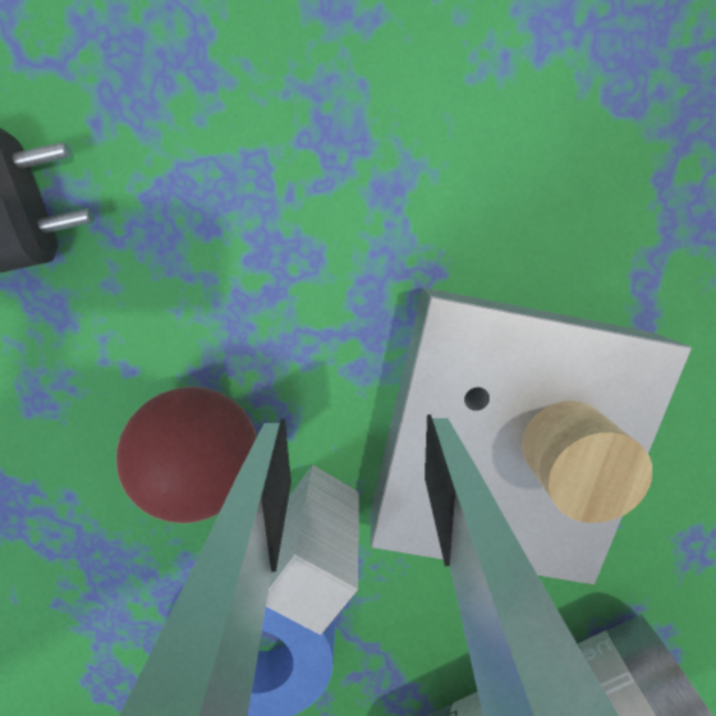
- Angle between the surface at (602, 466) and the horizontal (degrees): 0
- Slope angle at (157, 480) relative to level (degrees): 9
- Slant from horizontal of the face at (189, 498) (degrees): 21
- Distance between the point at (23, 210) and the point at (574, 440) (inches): 7
